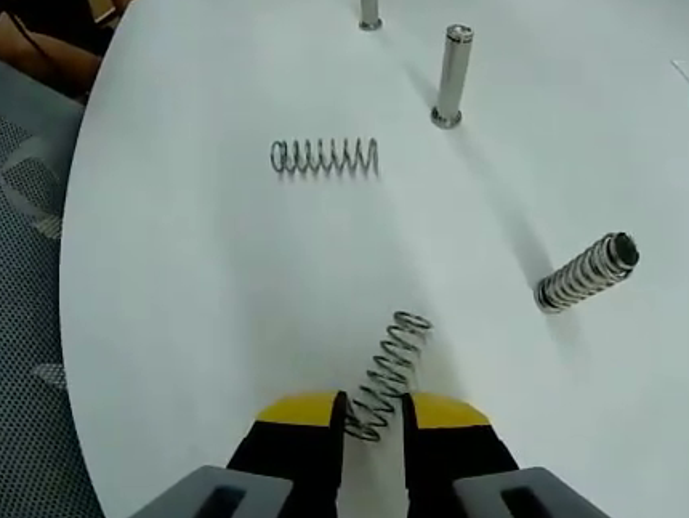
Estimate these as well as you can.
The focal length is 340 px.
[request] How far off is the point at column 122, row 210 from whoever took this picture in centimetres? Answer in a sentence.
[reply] It's 17.3 centimetres away.
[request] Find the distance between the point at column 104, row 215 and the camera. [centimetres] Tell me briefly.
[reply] Approximately 17.5 centimetres.
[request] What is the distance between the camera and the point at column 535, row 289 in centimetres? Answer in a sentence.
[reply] The camera is 13.1 centimetres from the point at column 535, row 289.
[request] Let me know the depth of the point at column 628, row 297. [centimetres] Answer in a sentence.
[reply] I'd say 12.2 centimetres.
